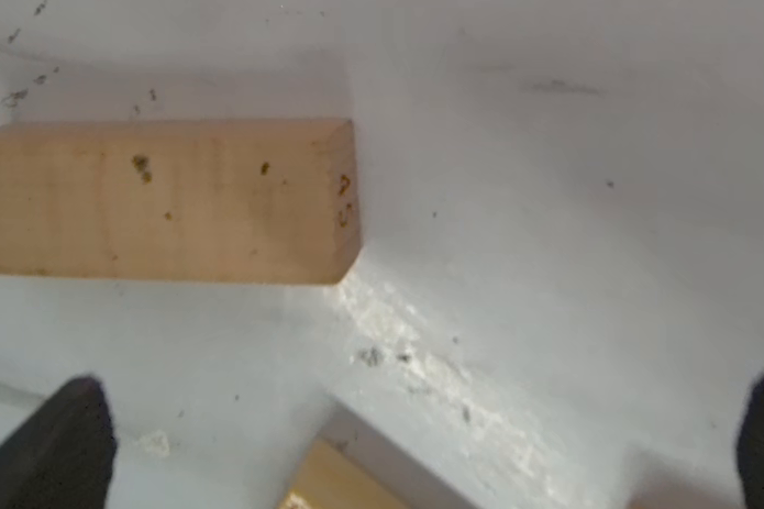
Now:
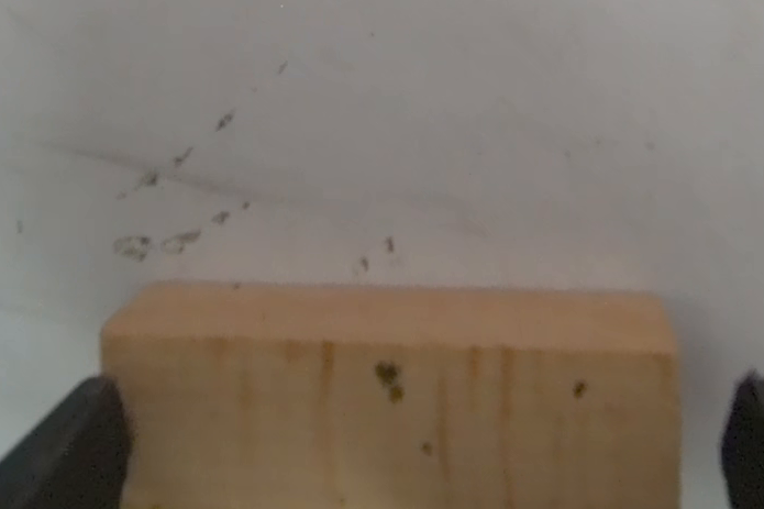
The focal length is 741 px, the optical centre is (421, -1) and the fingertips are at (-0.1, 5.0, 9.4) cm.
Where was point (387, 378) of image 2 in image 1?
[140, 166]
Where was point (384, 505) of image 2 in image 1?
[143, 259]
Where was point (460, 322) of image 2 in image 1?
[191, 131]
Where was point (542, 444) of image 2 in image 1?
[243, 209]
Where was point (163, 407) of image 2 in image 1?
out of view
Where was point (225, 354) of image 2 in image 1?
[36, 155]
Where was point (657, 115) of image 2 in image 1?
out of view
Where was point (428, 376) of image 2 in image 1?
[166, 163]
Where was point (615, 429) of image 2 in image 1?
[289, 196]
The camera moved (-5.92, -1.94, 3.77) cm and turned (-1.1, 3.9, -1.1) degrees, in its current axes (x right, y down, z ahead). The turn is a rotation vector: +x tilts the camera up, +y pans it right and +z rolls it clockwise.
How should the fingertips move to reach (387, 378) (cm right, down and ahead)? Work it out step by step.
Match in image 1: (140, 166)
Lens distortion: small
With the camera's turn undone = (140, 166) rotated by (1.1, -3.9, 1.1) degrees = (79, 150)
Disparity in x = 79 − 387 = -308 px
Pixels from centre = 79 − 421 = -342 px
Depth = (focal length × move right − pixels from centre × move ahead) / disparity = (741 × (-5.92) − (-342) × 3.77) / (-308) = (-4386.72 − (-1289.34)) / (-308) = -3097.38 / (-308) = 10.1 cm
Right of the camera ≈ -0.5 cm
Down from the camera ≈ 4.8 cm
Offset = (right, down, depth) − fingertips = (-0.5, 4.8, 10.1) − (-0.1, 5.0, 9.4) = (-0.4, -0.2, 0.7) cm
Would the fingertips close on that exact spot? maybe
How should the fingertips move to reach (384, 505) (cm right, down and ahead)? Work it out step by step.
Match in image 1: (143, 259)
Lens distortion: small
With the camera's turn undone = (143, 259) rotated by (1.1, -3.9, 1.1) degrees = (81, 244)
Disparity in x = 81 − 384 = -303 px
Pixels from centre = 81 − 421 = -340 px
Depth = (focal length × move right − pixels from centre × move ahead) / disparity = (741 × (-5.92) − (-340) × 3.77) / (-303) = (-4386.72 − (-1281.8)) / (-303) = -3104.92 / (-303) = 10.2 cm
Right of the camera ≈ -0.5 cm
Down from the camera ≈ 6.5 cm
Offset = (right, down, depth) − fingertips = (-0.5, 6.5, 10.2) − (-0.1, 5.0, 9.4) = (-0.4, 1.5, 0.8) cm
Would the fingertips close on that exact spot? maybe
